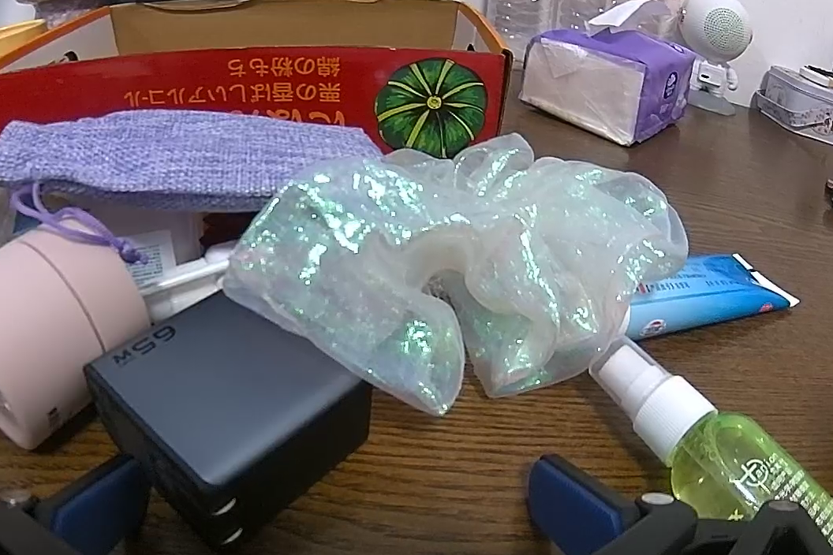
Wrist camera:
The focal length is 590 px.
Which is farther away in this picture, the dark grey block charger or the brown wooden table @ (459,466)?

the brown wooden table

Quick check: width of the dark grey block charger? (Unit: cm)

5.4 cm

